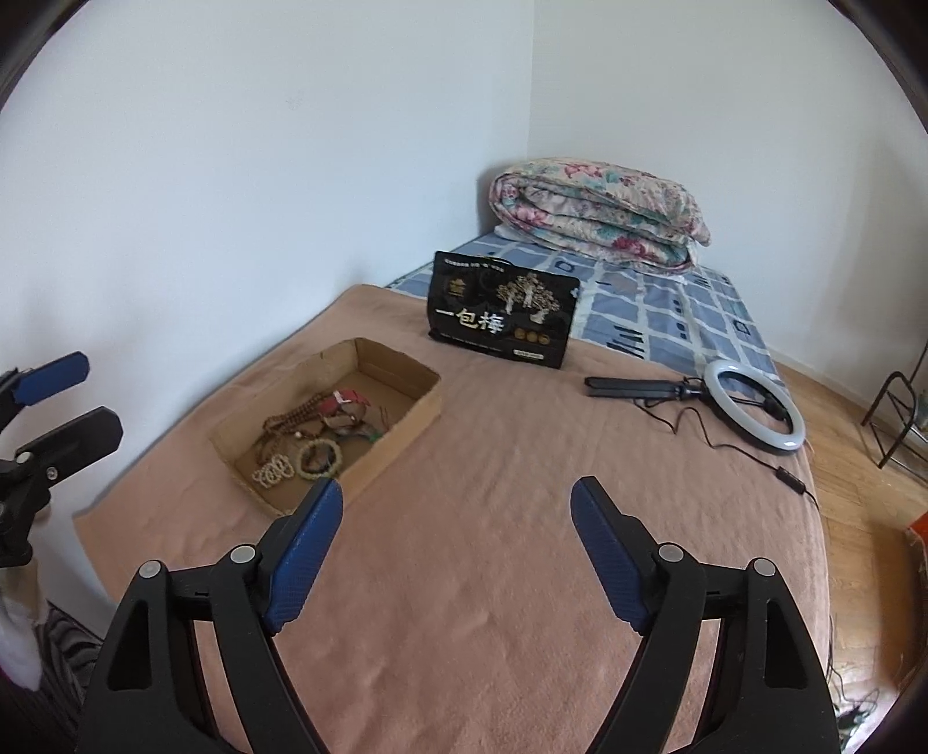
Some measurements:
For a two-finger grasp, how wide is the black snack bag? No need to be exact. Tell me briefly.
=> Maybe 148 millimeters.
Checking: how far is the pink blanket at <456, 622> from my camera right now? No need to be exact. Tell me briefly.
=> 266 millimeters.
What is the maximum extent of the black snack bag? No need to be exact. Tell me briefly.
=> About 230 millimeters, I think.
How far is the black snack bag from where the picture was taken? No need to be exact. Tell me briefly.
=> 547 millimeters from the camera.
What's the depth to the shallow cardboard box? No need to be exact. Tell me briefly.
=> The depth is 494 millimeters.
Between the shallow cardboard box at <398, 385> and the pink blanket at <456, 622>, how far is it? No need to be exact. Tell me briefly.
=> About 319 millimeters, straight-line.
